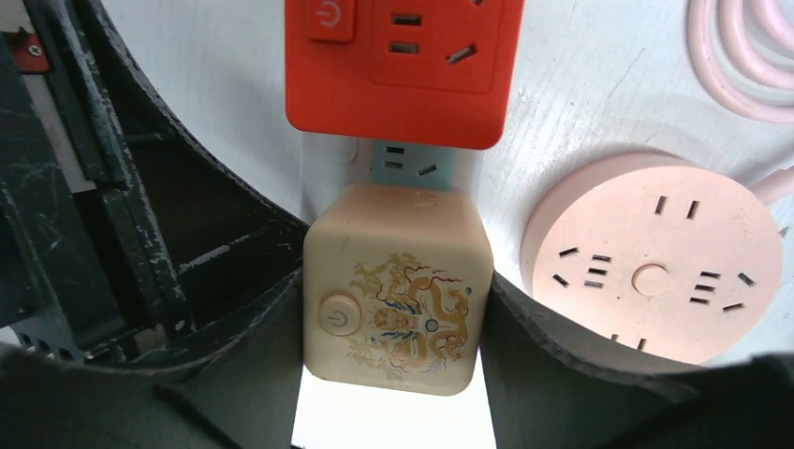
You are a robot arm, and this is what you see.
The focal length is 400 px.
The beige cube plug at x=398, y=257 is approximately 5.5 cm in width.
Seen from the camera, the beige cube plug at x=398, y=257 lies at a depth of 11.9 cm.
